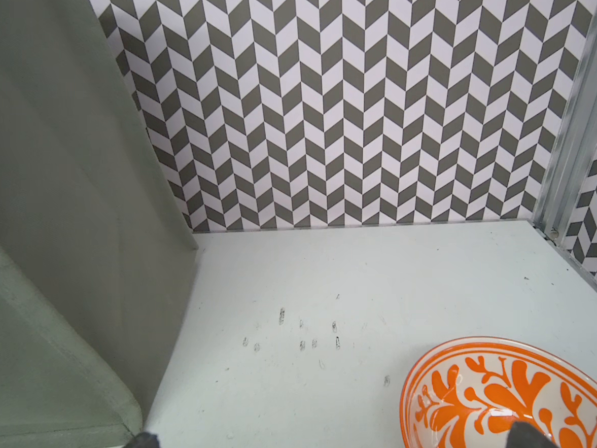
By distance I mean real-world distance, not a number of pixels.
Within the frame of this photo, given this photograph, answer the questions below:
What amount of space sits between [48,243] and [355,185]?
378mm

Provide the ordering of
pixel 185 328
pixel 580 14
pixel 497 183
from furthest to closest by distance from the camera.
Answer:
pixel 497 183 → pixel 580 14 → pixel 185 328

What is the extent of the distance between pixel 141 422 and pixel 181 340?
0.293 ft

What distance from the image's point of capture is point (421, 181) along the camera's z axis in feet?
1.590

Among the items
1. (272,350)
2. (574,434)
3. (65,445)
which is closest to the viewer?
(574,434)

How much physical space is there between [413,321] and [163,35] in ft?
1.332

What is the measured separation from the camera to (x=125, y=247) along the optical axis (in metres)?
0.263

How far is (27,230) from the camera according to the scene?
18.0cm

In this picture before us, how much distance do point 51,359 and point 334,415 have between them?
0.607 ft

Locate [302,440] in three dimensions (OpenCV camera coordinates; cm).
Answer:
(0.3, 14.2, 22.8)

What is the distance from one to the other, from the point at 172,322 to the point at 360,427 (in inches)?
7.38

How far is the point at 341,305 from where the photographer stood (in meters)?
0.349

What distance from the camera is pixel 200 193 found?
0.498 meters

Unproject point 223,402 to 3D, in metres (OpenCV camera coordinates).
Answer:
(-0.057, 0.130, 0.256)

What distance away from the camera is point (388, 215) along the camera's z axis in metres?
0.511

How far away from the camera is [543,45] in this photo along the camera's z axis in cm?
40.8

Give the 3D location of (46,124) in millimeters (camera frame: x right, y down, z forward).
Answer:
(-153, -56, 215)

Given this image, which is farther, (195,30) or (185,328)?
(195,30)

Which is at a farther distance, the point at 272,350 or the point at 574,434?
the point at 272,350

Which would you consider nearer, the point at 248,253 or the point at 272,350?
the point at 272,350

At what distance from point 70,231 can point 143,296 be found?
0.276 ft

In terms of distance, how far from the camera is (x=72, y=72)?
0.251m

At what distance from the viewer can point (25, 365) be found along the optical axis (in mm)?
186
